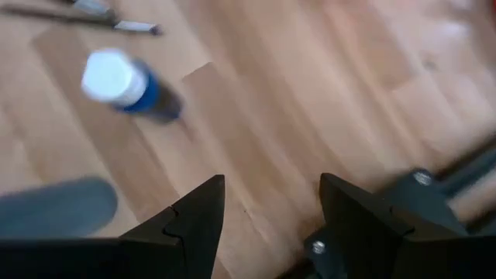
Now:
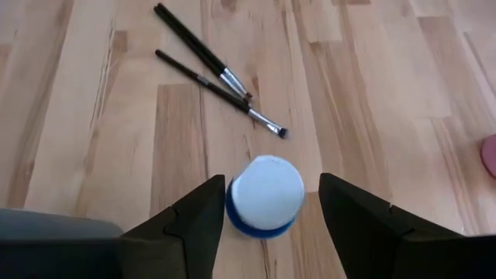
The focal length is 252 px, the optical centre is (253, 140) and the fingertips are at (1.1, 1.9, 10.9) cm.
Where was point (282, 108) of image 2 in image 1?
[145, 6]
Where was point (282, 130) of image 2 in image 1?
[154, 28]
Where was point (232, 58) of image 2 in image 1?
out of view
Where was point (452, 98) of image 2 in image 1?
out of view
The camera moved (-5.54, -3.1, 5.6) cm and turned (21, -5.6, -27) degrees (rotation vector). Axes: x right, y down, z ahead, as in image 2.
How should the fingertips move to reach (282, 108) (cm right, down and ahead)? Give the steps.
In image 1: (145, 6)
Lens distortion: small
Corrected for the turn = (145, 6) rotated by (-21, 5.6, 27) degrees = (226, 85)
Parallax in x = 226 - 282 = -56 px
Pixels from centre = 226 - 253 = -27 px
Depth = (focal length * move right - pixels from centre * move ahead) / parallax = (252 * (-5.54) - (-27) * 5.6) / (-56) = (-1396.08 - (-151.2)) / (-56) = -1244.88 / (-56) = 22.2 cm
Right of the camera = (x - centre x) * depth / focal length = (282 - 253) * 22.2 / 252 = 2.6 cm
Down from the camera = (y - centre y) * depth / focal length = (108 - 140) * 22.2 / 252 = -2.8 cm
From the fingertips = (right, down, depth) - fingertips = (2.6, -2.8, 22.2) - (1.1, 1.9, 10.9) = (1.5, -4.7, 11.3) cm
Between the fingers? no
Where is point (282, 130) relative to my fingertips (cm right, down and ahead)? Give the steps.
In image 1: (154, 28)
Lens distortion: small
Corrected for the turn = (154, 28) rotated by (-21, 5.6, 27) degrees = (223, 103)
Parallax in x = 223 - 282 = -59 px
Pixels from centre = 223 - 253 = -30 px
Depth = (focal length * move right - pixels from centre * move ahead) / parallax = (252 * (-5.54) - (-30) * 5.6) / (-59) = (-1396.08 - (-168)) / (-59) = -1228.08 / (-59) = 20.8 cm
Right of the camera = (x - centre x) * depth / focal length = (282 - 253) * 20.8 / 252 = 2.4 cm
Down from the camera = (y - centre y) * depth / focal length = (130 - 140) * 20.8 / 252 = -0.8 cm
From the fingertips = (right, down, depth) - fingertips = (2.4, -0.8, 20.8) - (1.1, 1.9, 10.9) = (1.3, -2.7, 9.9) cm
Between the fingers? no
